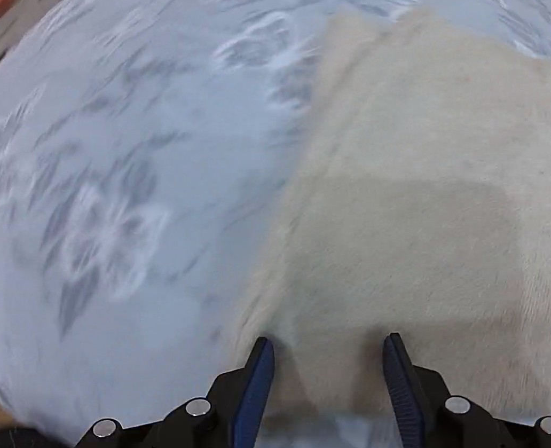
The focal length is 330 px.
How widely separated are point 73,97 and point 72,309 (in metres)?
0.18

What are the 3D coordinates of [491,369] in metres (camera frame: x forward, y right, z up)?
(0.123, 0.104, -0.070)

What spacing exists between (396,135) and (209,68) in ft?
0.46

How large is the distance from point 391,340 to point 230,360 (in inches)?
2.81

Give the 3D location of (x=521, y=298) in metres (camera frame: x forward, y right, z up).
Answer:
(0.135, 0.129, -0.037)

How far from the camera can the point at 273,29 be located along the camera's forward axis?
23.4 cm

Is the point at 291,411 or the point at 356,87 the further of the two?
the point at 356,87

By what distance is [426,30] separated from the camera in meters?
0.23

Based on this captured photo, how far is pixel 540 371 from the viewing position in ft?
0.39

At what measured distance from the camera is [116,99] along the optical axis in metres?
0.21

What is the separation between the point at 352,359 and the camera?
0.439 ft

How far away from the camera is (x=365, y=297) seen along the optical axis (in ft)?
0.47

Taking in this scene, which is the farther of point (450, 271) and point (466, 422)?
point (450, 271)

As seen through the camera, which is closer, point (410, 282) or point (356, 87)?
point (410, 282)

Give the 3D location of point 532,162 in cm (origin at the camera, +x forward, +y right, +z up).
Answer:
(16.9, 16.9, 4.7)

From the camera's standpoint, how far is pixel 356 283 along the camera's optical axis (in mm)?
148

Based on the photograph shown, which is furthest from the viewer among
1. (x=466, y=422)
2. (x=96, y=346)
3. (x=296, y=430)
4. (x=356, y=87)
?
(x=356, y=87)

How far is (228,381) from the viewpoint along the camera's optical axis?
0.09m

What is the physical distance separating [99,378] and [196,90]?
0.18m

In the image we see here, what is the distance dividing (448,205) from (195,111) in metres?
0.16

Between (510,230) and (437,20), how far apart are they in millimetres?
223

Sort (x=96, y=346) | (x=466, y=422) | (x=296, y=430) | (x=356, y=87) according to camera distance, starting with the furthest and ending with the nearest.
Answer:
(x=356, y=87), (x=96, y=346), (x=296, y=430), (x=466, y=422)

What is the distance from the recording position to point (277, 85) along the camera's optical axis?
0.668 feet
